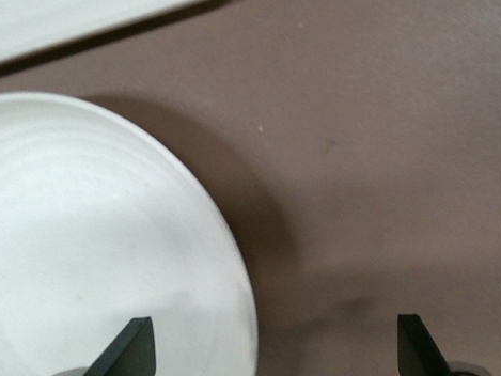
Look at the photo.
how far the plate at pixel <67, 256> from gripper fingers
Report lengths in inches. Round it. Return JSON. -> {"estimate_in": 5}
